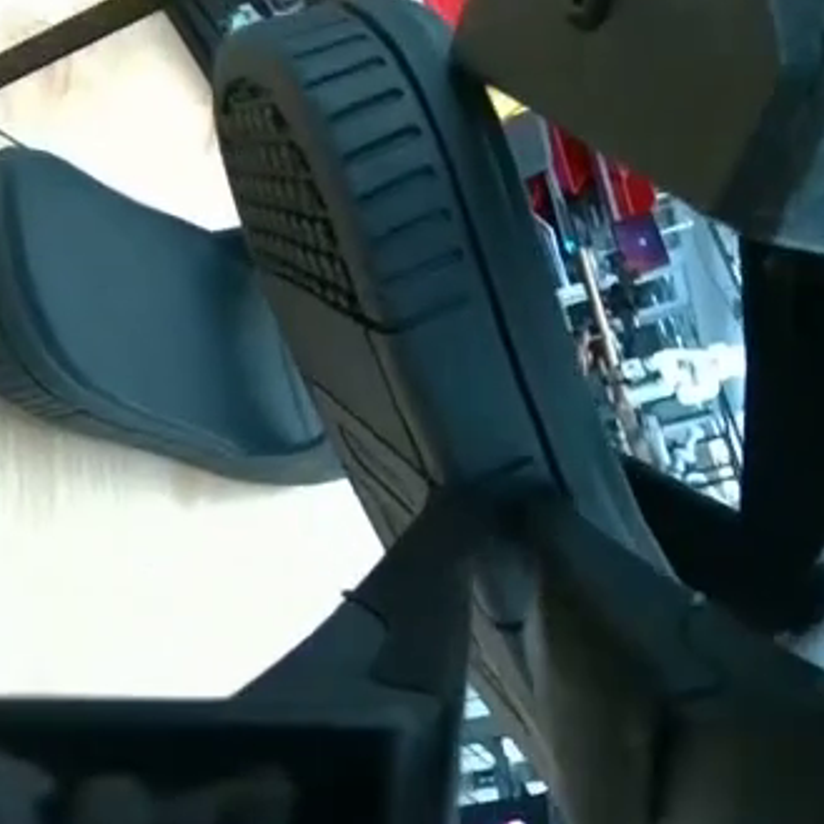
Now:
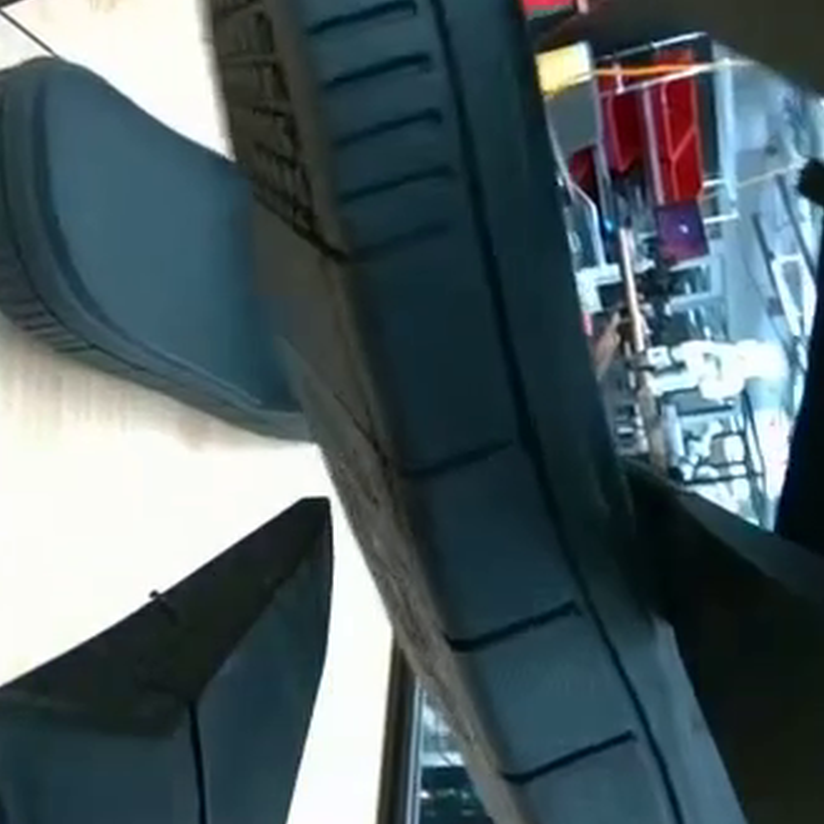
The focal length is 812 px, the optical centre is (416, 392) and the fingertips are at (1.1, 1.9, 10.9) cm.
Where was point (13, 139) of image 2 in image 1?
out of view
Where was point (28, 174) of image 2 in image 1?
[6, 257]
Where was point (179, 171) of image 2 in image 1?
[148, 240]
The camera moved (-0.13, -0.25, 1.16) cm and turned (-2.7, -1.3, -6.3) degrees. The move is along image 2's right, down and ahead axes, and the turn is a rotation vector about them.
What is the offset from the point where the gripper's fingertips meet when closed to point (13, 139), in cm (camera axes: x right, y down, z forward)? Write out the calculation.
Match in image 1: out of view, so can't triangulate
Depth by eye ≈ 18.7 cm
Right of the camera = (x - centre x) * depth / focal length = (13 - 416) * 18.7 / 812 = -9.3 cm
Down from the camera = (y - centre y) * depth / focal length = (139 - 392) * 18.7 / 812 = -5.8 cm
From the fingertips = (right, down, depth) - fingertips = (-9.3, -5.8, 18.7) - (1.1, 1.9, 10.9) = (-10.4, -7.7, 7.8) cm
Between the fingers? no
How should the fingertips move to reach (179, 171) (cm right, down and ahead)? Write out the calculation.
Match in image 1: (148, 240)
Lens distortion: small
Corrected for the turn = (148, 240) rotated by (2.7, 1.3, 6.3) degrees = (186, 174)
Parallax in x = 186 - 179 = 7 px, too small to triangulate
Depth by eye ≈ 24.5 cm
Right of the camera = (x - centre x) * depth / focal length = (179 - 416) * 24.5 / 812 = -7.2 cm
Down from the camera = (y - centre y) * depth / focal length = (171 - 392) * 24.5 / 812 = -6.7 cm
From the fingertips = (right, down, depth) - fingertips = (-7.2, -6.7, 24.5) - (1.1, 1.9, 10.9) = (-8.3, -8.6, 13.6) cm
Between the fingers? no
